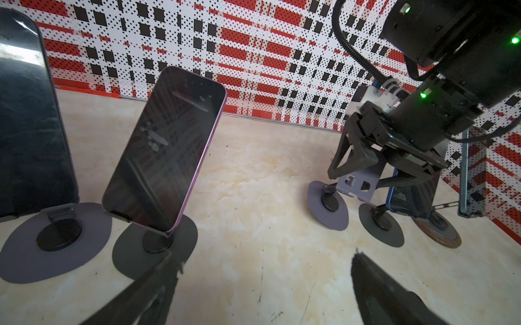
**Question:** If I poke the purple-edged phone on its left side, will it slide toward the centre of the photo?
**Answer:** Yes.

**Question:** If the next step is backing off from the purple-edged phone, which way, right or left in the camera image, should the gripper head?
**Answer:** Right.

